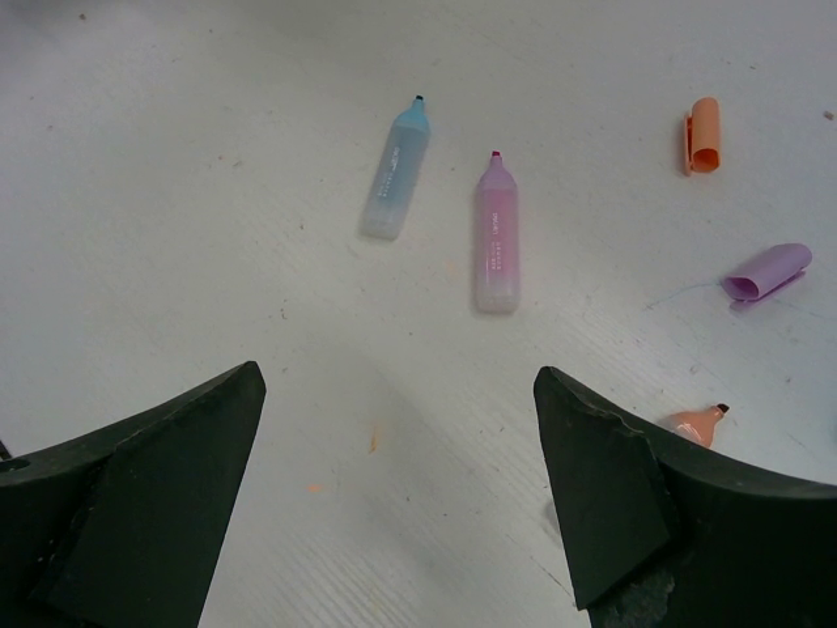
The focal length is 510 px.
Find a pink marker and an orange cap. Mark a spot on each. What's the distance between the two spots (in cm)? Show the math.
Pink marker: at (498, 255), depth ≈ 28.6 cm
Orange cap: at (701, 127), depth ≈ 29.8 cm
Gap across the image ≈ 14.4 cm
Depth gap = 29.8 − 28.6 = 1.2 cm
Total distance = √(gap across the image² + depth gap²) = √(14.4² + 1.2²) = 14.4 cm
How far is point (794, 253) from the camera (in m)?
0.27
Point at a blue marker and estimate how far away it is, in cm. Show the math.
Position in the image: (396, 175)
Edge pixels: (381, 161), (417, 172)
Span in the image = √((417 − 381)² + (172 − 161)²) = 38 px
True span ≈ 2.3 cm
Distance from the camera = focal length × true span / span in the image = 510 × 2.3 / 38 = 30.9 cm
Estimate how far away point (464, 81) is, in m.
0.34
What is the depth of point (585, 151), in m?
0.32
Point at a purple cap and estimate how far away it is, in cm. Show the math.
Position in the image: (782, 262)
Edge pixels: (759, 255), (778, 288)
Span in the image = √((778 − 759)² + (288 − 255)²) = 38 px
True span ≈ 2.1 cm
Distance from the camera = focal length × true span / span in the image = 510 × 2.1 / 38 = 28.2 cm
